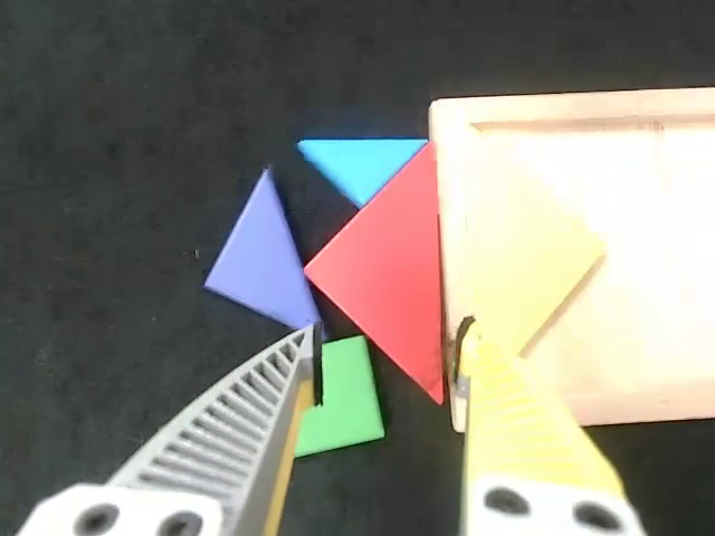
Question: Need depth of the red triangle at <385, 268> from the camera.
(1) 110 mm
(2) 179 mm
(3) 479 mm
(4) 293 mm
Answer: (2)

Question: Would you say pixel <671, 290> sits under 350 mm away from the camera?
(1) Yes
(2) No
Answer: (1)

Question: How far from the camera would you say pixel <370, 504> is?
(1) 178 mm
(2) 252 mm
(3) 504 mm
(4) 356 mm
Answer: (1)

